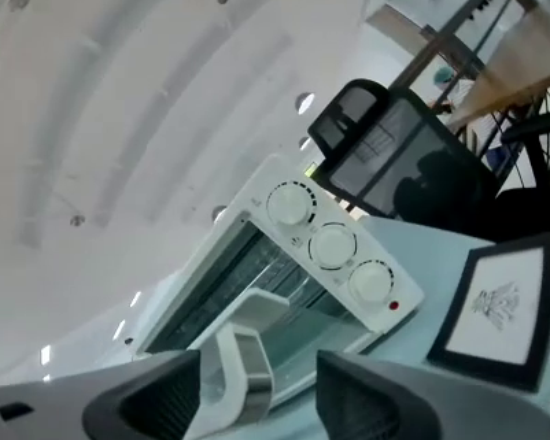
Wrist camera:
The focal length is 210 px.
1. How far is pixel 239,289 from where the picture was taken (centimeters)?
It's about 27.3cm away.
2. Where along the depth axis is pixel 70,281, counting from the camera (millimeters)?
Maybe 2134mm.
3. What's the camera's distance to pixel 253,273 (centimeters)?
Pixel 253,273 sits about 26.9cm away.
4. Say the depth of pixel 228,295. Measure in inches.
Estimated at 11.0in.
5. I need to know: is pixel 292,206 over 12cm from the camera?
yep
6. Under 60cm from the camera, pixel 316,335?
yep
